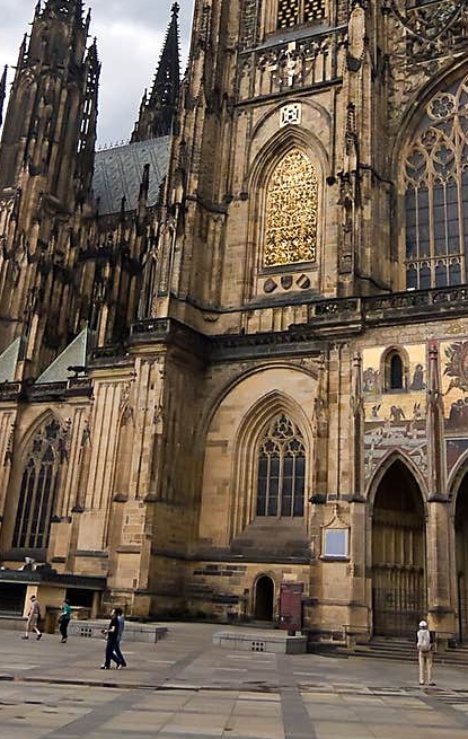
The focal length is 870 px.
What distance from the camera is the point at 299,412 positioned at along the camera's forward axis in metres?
29.6

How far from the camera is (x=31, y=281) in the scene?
47076 millimetres

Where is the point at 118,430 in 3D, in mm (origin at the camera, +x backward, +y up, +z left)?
(-31397, -2015, 4025)

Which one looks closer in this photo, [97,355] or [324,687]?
[324,687]

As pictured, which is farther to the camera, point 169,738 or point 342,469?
point 342,469

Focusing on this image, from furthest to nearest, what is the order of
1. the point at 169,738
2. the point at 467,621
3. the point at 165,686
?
the point at 467,621 > the point at 165,686 > the point at 169,738

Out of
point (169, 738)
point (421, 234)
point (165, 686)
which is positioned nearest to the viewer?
point (169, 738)

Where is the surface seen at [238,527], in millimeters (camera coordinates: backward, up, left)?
(-29973, -5104, -180)

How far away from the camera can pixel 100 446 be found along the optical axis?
31453 mm

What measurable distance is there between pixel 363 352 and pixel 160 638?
9.84m

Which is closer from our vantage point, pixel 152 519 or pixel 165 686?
pixel 165 686

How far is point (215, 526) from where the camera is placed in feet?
99.1

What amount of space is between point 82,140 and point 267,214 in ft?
80.5

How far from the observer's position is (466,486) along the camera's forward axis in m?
26.8

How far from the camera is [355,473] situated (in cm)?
2584

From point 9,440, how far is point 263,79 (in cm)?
1979

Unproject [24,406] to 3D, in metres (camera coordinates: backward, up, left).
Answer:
(-40.73, -1.53, 9.55)

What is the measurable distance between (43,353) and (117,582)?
17489 mm

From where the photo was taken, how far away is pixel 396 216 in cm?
3056

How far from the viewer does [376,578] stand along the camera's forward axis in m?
25.8

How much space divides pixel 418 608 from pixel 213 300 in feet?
42.9

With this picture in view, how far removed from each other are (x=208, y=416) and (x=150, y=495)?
385 centimetres

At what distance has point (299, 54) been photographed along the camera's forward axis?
33.7 meters
